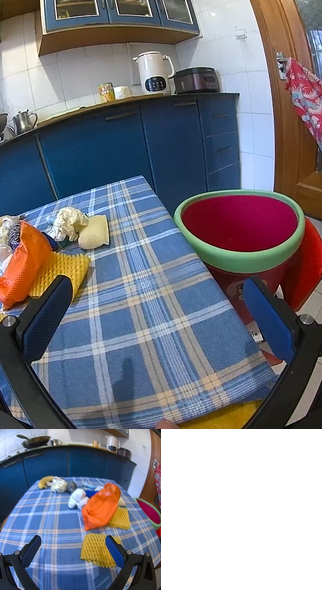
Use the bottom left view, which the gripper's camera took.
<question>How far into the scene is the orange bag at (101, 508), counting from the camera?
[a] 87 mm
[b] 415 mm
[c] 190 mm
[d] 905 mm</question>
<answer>[c]</answer>
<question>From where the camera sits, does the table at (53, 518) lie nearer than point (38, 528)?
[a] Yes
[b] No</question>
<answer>[b]</answer>
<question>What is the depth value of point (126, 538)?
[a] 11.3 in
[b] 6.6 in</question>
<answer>[b]</answer>
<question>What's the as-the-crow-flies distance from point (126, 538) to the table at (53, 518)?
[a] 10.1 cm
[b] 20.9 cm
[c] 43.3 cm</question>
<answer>[b]</answer>
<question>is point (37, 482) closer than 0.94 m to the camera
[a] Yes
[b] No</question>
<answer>[a]</answer>
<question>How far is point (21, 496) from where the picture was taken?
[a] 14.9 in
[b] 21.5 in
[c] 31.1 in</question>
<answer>[b]</answer>
